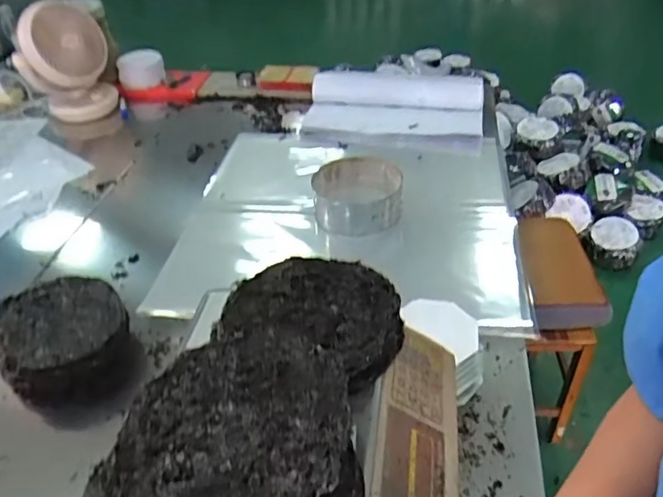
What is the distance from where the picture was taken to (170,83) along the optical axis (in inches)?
74.28

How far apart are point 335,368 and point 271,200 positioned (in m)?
0.857

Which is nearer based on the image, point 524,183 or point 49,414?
point 49,414

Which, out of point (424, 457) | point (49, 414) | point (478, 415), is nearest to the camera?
point (424, 457)

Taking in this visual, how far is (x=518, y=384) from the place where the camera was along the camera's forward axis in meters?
0.875

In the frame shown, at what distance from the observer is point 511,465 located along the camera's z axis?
76.3 centimetres

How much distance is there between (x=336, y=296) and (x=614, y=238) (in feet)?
5.472

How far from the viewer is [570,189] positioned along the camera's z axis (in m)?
2.039

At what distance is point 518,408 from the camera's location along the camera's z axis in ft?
2.759

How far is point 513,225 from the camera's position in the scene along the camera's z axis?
1.243 m

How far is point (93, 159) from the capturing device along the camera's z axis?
6.219 feet

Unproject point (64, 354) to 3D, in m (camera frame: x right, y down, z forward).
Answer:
(-0.422, 0.168, 0.880)

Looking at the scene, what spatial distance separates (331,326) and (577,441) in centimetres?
118.0

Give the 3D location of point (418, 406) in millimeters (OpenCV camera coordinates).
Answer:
(99, 179, 605)

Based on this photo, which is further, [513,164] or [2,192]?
[513,164]

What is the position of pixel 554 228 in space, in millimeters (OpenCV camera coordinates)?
(581, -53, 1381)

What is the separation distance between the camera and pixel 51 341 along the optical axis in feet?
2.944

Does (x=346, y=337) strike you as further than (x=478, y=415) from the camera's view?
No

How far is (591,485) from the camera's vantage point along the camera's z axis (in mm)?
339

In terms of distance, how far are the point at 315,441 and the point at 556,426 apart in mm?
1171

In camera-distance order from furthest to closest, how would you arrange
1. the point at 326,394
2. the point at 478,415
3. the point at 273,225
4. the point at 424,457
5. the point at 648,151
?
the point at 648,151 → the point at 273,225 → the point at 478,415 → the point at 424,457 → the point at 326,394

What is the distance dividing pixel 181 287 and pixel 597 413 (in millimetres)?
1194

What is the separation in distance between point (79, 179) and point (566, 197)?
163.9cm
